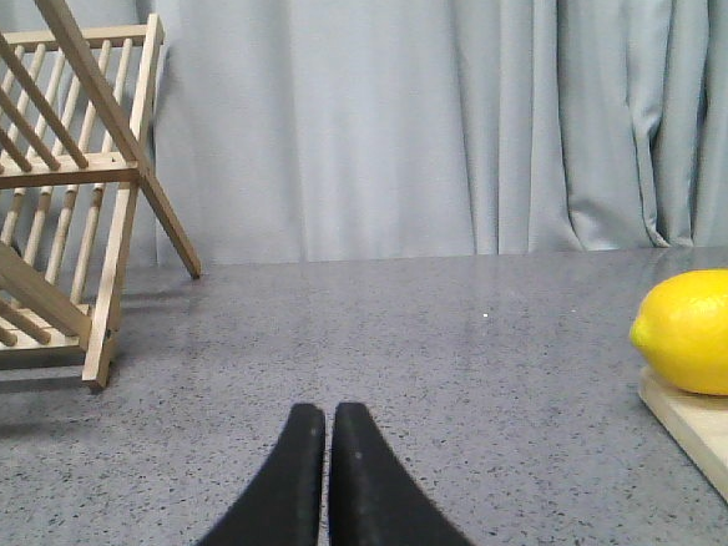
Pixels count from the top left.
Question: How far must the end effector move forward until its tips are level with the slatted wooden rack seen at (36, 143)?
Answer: Close to 375 mm.

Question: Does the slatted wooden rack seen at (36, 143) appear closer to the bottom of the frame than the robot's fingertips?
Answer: No.

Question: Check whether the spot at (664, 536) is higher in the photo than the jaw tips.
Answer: No.

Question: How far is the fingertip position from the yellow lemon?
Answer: I estimate 251 mm.

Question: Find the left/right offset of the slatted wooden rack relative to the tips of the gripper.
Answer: It comes to 215 mm left.

